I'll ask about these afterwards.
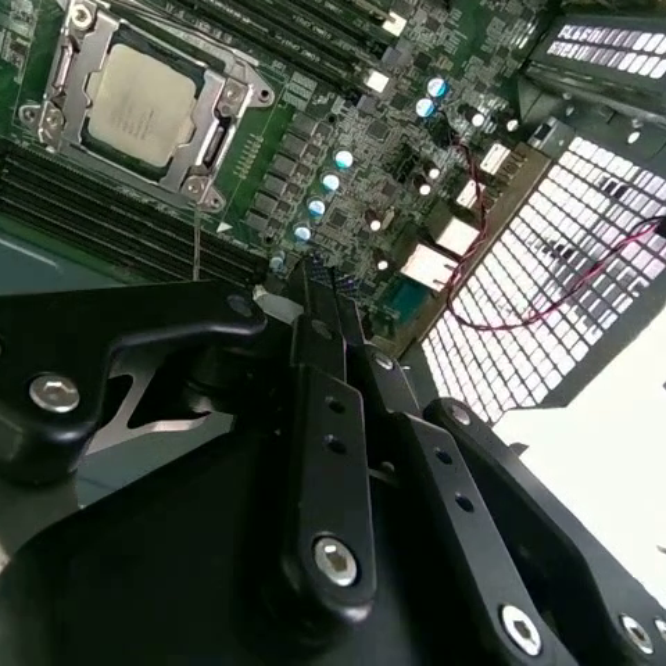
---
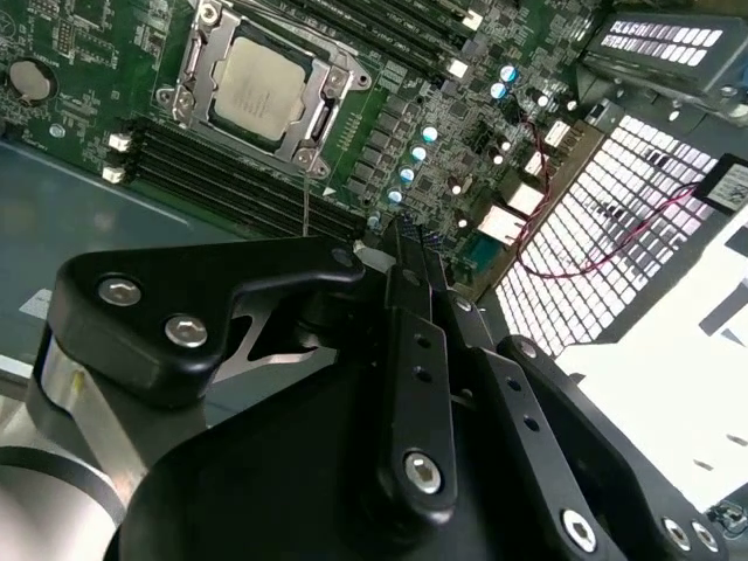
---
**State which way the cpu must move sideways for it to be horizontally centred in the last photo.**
right

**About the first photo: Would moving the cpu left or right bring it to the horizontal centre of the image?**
right

